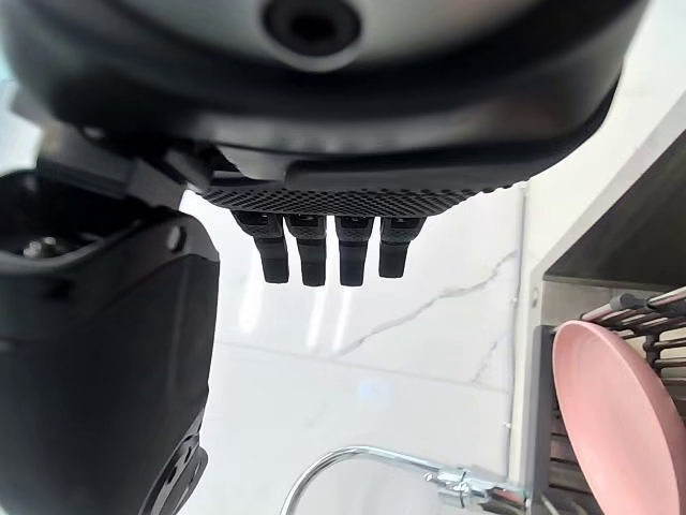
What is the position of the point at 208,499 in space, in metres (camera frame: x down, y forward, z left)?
(0.374, 0.527, 0.217)

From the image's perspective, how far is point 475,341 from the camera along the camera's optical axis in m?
0.527

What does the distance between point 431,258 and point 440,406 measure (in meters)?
0.246

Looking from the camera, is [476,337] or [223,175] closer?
[223,175]

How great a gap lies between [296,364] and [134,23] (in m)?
0.557

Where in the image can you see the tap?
[455, 485]

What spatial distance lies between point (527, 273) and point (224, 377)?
1.821ft

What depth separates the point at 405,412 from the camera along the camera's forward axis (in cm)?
50.8

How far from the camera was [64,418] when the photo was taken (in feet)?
0.160

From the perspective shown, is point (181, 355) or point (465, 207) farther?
point (465, 207)

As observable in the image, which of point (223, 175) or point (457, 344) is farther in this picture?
point (457, 344)

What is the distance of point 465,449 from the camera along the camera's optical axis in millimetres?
479

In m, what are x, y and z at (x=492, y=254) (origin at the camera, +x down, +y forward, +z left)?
(-0.027, 0.565, -0.266)

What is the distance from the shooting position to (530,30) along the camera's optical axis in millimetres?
40

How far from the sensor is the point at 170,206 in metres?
0.060

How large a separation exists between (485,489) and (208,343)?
42.6cm

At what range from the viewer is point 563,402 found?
1.038 ft

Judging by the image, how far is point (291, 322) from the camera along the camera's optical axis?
1.903 feet
